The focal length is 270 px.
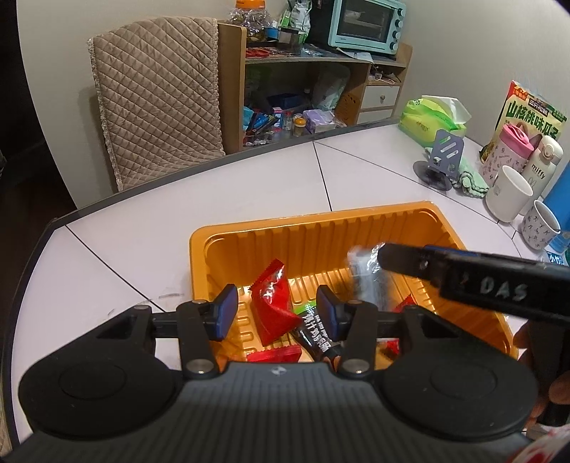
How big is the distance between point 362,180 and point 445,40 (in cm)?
107.3

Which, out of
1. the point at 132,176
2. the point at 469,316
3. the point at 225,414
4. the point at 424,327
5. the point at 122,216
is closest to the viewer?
the point at 225,414

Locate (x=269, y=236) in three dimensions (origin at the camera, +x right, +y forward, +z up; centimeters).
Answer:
(-0.9, 24.2, -1.0)

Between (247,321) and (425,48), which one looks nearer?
(247,321)

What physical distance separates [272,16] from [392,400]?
4.305 ft

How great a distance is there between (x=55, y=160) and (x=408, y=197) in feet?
4.337

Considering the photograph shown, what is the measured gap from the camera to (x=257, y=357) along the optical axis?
0.691 feet

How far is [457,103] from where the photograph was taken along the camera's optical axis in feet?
1.425

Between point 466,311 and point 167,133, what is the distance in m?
0.978

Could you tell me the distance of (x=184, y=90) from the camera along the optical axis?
79.4 cm

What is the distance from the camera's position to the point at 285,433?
0.039 metres

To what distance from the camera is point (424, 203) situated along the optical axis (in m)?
0.281

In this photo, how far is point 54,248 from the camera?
0.266m

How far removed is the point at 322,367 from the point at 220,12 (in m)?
1.204

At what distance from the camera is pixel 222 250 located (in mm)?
234

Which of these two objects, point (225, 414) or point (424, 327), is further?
point (424, 327)

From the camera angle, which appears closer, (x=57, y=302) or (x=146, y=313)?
(x=146, y=313)

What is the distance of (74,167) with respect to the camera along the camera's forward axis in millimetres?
937

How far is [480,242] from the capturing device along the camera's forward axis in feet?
1.131

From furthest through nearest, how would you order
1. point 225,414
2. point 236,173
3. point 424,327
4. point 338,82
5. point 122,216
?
point 338,82
point 236,173
point 122,216
point 424,327
point 225,414

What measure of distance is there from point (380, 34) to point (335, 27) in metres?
0.308

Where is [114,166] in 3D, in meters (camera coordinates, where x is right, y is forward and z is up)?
(-0.592, 0.808, 0.210)

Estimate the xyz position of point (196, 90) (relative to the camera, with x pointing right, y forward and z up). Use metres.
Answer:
(-0.288, 0.815, 0.470)
